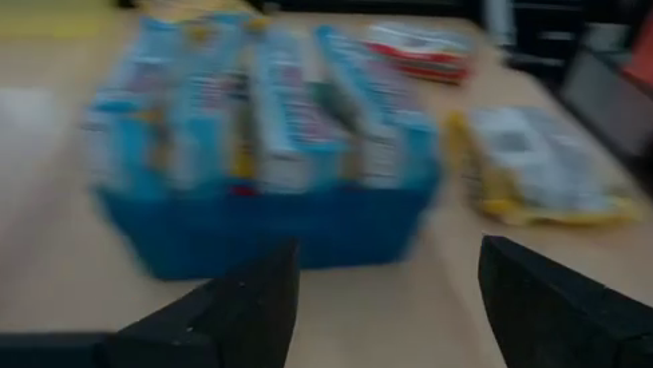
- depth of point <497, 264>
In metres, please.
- Estimated at 0.09 metres.
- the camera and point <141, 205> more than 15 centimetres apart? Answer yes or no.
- Yes.
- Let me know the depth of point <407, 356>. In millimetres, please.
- Depth: 231 millimetres.
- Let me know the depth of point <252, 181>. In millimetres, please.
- Point <252, 181> sits about 217 millimetres away.
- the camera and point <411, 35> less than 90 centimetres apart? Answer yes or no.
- Yes.
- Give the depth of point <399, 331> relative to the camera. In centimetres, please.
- 24 centimetres from the camera.
